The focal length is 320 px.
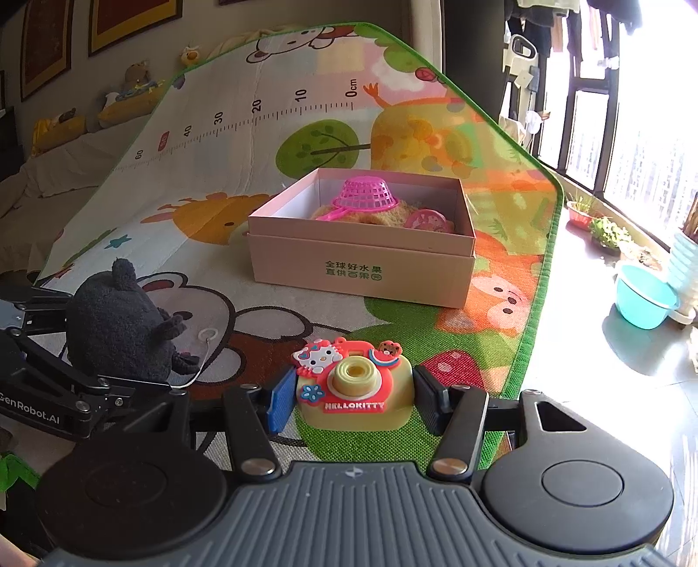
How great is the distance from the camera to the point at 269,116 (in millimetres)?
587

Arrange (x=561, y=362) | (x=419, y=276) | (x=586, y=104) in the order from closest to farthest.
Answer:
1. (x=419, y=276)
2. (x=561, y=362)
3. (x=586, y=104)

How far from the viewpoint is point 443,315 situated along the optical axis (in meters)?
0.27

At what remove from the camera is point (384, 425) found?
114 millimetres

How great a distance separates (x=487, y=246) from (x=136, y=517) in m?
0.42

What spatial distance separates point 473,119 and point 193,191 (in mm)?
583

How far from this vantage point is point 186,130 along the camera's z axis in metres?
0.65

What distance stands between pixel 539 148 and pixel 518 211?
130.75 inches

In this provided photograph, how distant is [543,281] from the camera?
31.6 cm

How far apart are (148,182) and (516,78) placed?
1666 millimetres

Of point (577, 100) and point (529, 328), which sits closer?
point (529, 328)

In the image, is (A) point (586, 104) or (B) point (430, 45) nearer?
(B) point (430, 45)

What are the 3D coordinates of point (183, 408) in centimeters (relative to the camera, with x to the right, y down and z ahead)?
(-4.6, 3.0, 7.5)

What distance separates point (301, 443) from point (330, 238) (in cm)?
16.6

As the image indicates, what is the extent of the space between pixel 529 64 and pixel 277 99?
4.662 feet

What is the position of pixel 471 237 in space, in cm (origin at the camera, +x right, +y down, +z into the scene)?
(9.4, -4.6, 24.3)

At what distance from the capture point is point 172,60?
1.10m

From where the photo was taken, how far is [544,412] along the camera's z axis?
7.8 centimetres

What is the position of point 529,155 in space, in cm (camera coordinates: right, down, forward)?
(31.3, -24.9, 48.1)

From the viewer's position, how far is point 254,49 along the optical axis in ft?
2.01

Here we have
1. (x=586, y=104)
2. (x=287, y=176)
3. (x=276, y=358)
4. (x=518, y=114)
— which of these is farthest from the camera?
(x=518, y=114)

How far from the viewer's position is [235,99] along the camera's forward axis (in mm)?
607

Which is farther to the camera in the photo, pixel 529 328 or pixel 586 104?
pixel 586 104
